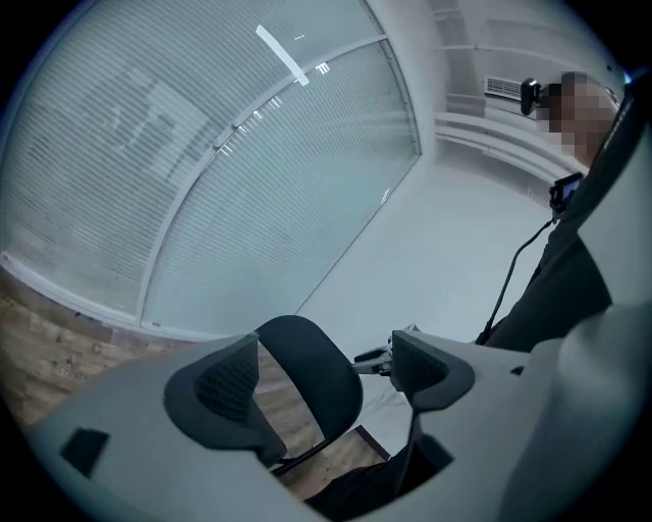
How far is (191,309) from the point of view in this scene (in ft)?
2.435

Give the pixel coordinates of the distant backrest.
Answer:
[316, 377]

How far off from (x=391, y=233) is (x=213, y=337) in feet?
5.659

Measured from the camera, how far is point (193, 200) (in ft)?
1.747

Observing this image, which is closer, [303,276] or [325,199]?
[325,199]

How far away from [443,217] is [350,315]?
4.013 feet

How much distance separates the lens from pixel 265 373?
3.452ft

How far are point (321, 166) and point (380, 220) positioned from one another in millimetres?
831

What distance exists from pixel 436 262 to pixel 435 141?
4.784 feet

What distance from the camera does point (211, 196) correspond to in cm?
57.7

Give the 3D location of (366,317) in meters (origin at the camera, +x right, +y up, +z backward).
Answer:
(0.324, -0.465, -1.186)

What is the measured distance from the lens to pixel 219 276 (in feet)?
2.572

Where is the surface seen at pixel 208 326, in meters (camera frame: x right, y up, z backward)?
(-0.827, -0.466, -0.874)

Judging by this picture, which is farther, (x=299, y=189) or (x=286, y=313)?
(x=286, y=313)

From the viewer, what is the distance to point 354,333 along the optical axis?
1177 millimetres

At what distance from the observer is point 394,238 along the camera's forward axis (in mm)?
1316

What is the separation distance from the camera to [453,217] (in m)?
1.144
